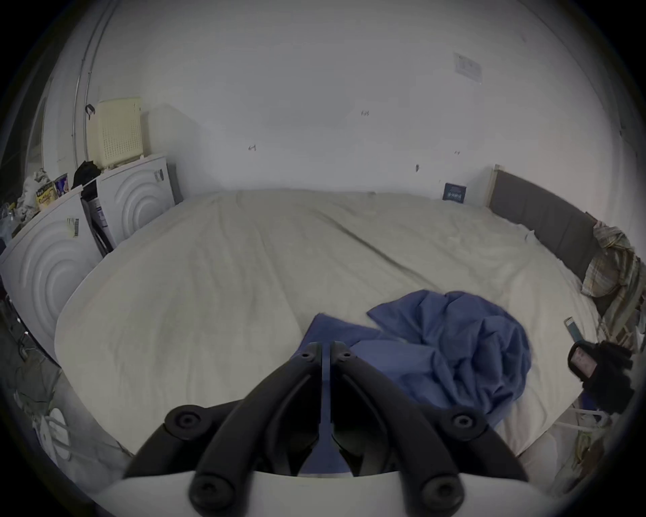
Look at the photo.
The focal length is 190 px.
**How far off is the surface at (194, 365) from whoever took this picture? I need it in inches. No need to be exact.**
9 in

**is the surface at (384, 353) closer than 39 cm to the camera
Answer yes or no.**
yes

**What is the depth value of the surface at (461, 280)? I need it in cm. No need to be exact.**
39 cm

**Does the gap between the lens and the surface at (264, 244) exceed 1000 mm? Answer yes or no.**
no

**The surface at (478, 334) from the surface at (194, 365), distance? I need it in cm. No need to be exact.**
44 cm

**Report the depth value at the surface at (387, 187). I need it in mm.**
1061 mm

